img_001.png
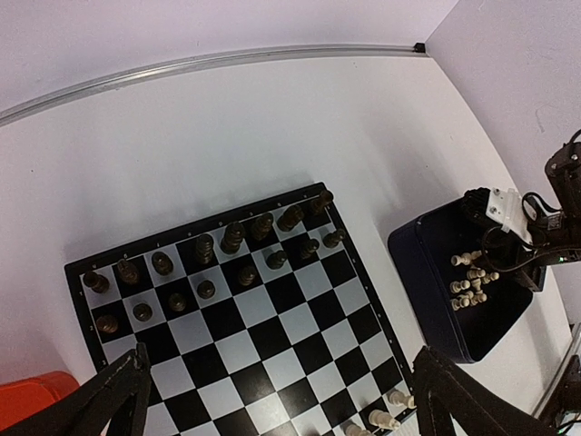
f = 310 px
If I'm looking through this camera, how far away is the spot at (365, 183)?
0.379 m
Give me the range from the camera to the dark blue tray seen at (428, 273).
0.303 m
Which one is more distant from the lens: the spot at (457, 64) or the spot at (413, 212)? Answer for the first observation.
the spot at (457, 64)
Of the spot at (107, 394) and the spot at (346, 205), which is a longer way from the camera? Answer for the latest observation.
the spot at (346, 205)
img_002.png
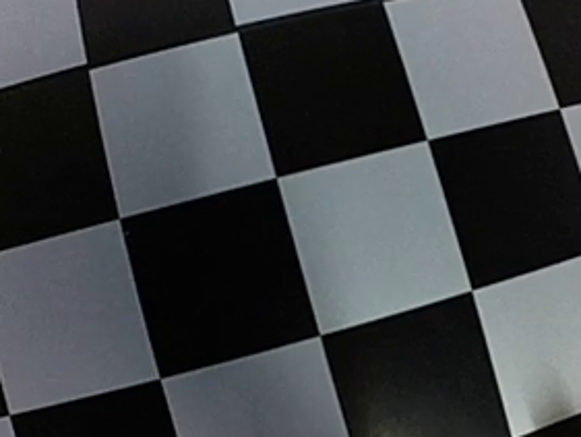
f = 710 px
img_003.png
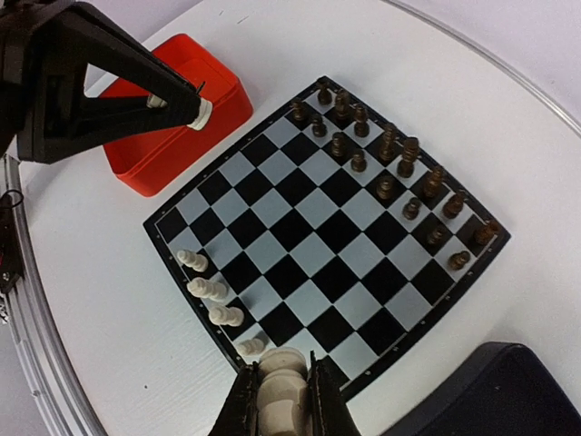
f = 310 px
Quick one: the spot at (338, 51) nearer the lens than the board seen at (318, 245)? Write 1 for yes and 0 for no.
0
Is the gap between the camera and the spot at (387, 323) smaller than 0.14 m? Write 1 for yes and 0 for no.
0
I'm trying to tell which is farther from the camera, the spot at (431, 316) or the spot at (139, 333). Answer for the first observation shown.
the spot at (431, 316)
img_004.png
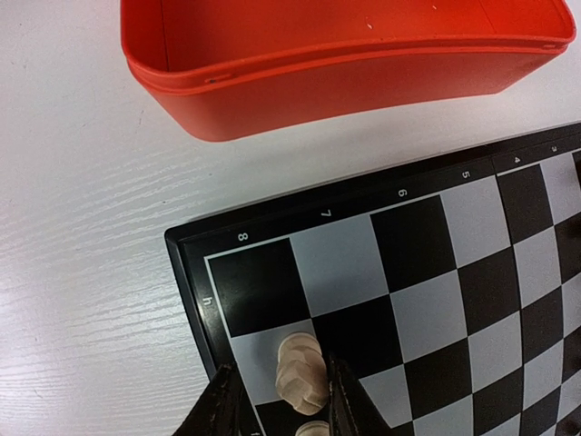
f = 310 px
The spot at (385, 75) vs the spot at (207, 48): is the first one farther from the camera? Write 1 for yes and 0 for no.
0
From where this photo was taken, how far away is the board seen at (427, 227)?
0.115 m
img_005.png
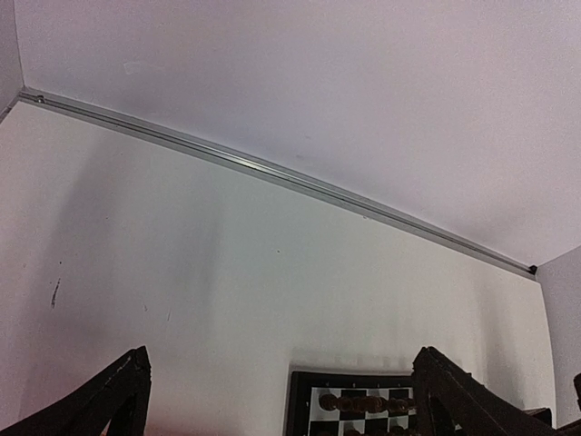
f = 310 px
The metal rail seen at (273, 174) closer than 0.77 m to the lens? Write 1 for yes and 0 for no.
1
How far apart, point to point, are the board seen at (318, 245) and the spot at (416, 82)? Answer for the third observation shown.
0.247 m
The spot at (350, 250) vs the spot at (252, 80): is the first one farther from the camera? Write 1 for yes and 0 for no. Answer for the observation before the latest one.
1
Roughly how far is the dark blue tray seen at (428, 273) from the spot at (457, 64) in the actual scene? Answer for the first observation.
0.523 m
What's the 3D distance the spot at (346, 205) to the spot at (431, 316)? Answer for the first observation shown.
0.163 m
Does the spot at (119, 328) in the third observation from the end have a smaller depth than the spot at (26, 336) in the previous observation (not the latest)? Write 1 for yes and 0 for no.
0
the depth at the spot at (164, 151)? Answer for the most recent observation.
0.320 m
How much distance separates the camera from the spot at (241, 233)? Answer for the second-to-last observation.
0.114 m
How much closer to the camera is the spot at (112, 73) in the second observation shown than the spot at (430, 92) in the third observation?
0.198 m
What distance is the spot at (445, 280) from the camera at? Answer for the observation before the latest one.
0.114 m
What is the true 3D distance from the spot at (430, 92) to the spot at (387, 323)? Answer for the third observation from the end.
0.278 m
